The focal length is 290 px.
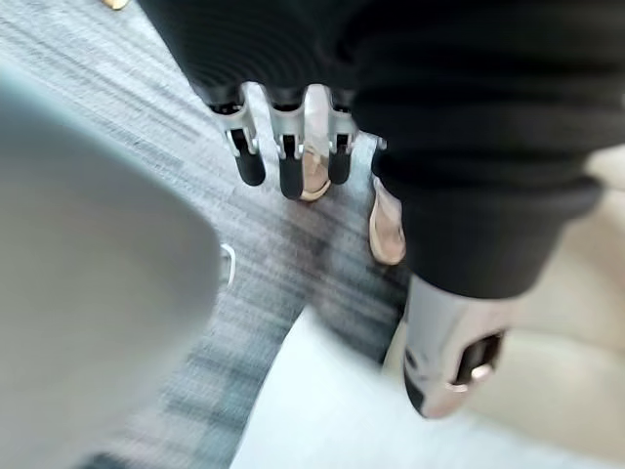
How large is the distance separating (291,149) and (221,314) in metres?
0.407

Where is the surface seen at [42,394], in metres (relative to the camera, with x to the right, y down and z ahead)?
(-0.130, 0.071, 0.136)

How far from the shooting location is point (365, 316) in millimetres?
615

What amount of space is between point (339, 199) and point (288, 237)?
0.142 m

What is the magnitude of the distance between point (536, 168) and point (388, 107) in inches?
1.14

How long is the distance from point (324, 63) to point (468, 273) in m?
0.058

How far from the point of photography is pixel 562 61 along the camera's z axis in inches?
1.70

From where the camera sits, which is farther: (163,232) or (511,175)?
(163,232)

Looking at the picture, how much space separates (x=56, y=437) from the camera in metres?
0.147

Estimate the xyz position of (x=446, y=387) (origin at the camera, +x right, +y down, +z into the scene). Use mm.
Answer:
(42, 48, 98)

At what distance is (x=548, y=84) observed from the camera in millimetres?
45

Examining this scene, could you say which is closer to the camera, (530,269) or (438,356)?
(530,269)

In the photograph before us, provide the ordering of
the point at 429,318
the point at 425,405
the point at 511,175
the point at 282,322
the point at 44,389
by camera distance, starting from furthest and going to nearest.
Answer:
1. the point at 282,322
2. the point at 44,389
3. the point at 425,405
4. the point at 429,318
5. the point at 511,175

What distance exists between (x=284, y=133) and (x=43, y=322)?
14.4 centimetres

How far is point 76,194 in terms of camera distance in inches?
5.23

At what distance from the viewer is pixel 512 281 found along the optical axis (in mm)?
68

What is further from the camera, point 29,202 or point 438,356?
point 29,202

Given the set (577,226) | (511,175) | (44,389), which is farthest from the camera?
(577,226)

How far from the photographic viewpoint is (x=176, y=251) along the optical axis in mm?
171

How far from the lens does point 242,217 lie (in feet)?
1.781

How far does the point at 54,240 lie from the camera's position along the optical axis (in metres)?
0.128

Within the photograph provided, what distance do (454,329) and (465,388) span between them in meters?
0.034

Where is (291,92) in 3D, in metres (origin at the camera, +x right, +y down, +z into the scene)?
(-0.012, -0.058, 0.114)
